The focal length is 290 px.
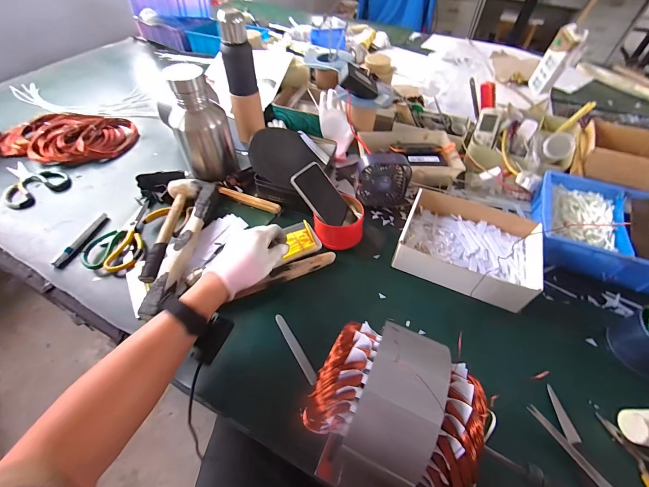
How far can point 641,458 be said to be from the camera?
403mm

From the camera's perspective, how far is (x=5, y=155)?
2.615 ft

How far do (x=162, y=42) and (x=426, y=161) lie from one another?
126.2 cm

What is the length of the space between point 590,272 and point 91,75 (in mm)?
1864

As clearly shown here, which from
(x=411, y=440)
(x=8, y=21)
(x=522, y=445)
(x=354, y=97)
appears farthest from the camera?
(x=8, y=21)

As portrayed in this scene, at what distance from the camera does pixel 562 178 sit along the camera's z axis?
65.8 cm

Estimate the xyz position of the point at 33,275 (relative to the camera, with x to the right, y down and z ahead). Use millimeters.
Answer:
(-564, 62, 570)

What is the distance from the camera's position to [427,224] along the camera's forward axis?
2.064 ft

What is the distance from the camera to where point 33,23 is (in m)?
1.331

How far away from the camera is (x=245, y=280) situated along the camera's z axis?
437 mm

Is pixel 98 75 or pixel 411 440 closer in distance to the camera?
pixel 411 440

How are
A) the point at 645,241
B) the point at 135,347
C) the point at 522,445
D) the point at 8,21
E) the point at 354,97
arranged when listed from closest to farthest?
1. the point at 135,347
2. the point at 522,445
3. the point at 645,241
4. the point at 354,97
5. the point at 8,21

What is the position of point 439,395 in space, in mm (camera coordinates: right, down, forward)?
(104, 136, 265)

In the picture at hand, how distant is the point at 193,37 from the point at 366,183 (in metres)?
1.083

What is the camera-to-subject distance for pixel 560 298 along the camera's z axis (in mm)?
557

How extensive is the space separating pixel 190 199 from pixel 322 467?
1.878 ft

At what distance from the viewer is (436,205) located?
67.6cm

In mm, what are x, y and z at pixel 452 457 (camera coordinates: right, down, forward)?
(114, 190, 262)

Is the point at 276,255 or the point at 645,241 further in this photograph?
the point at 645,241

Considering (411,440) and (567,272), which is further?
(567,272)

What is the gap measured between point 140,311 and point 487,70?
1122 millimetres

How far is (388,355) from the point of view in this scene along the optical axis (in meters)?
0.288

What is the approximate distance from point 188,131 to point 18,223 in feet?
1.396
